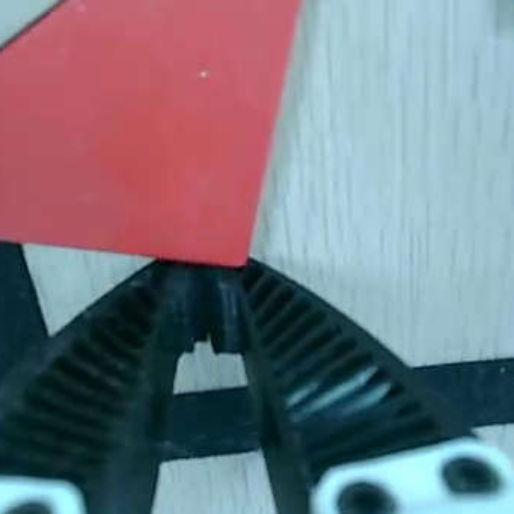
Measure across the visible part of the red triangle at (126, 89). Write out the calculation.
Real span ~ 4.9 cm
Opposite edges: (61, 5), (248, 246)
Span in the image = sqrt((248 - 61)**2 + (246 - 5)**2) = 305 px
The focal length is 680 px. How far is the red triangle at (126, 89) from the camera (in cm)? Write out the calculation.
Distance = focal length * real span / span in the image = 680 * 4.9 / 305 = 10.9 cm
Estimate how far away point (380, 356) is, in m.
0.097
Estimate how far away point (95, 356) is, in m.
0.098
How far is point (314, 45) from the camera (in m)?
0.103
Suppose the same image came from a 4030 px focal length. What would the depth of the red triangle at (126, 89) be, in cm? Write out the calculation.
Distance = focal length * real span / span in the image = 4030 * 4.9 / 305 = 64.7 cm
